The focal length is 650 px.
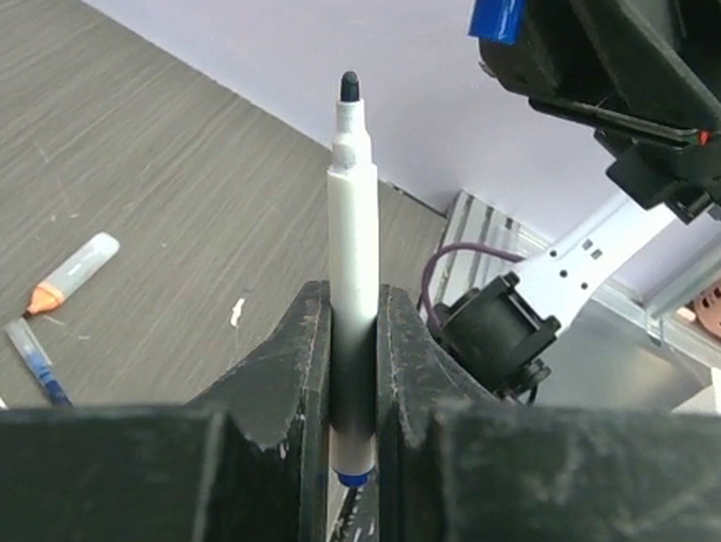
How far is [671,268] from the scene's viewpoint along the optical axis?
0.826 meters

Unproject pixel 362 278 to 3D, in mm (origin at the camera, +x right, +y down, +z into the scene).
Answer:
(0, 1, 121)

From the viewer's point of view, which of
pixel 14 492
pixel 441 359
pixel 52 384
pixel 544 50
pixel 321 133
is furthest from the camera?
pixel 321 133

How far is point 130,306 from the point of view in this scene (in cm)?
54.3

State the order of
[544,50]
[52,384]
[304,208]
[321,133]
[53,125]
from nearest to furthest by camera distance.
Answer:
1. [544,50]
2. [52,384]
3. [53,125]
4. [304,208]
5. [321,133]

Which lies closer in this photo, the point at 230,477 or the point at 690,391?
the point at 230,477

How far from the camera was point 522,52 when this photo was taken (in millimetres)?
159

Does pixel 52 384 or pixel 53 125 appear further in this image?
pixel 53 125

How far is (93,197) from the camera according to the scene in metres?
0.594

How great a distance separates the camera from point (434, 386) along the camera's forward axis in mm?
89

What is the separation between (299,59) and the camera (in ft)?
2.586

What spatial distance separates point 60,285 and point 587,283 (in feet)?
1.353

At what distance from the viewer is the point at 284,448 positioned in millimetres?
66

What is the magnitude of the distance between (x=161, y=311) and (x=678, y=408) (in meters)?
0.582

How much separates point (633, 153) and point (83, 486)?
318 millimetres

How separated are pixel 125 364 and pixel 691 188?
1.356 feet

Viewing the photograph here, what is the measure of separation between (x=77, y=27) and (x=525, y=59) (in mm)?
713

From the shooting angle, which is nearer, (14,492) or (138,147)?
(14,492)

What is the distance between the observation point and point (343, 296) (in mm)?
122

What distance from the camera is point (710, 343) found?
877mm

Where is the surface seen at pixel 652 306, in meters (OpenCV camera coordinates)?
(0.381, 0.046, 0.855)

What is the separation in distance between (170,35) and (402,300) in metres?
0.795

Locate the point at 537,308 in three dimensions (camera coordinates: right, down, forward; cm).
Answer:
(13.7, 2.8, 51.0)
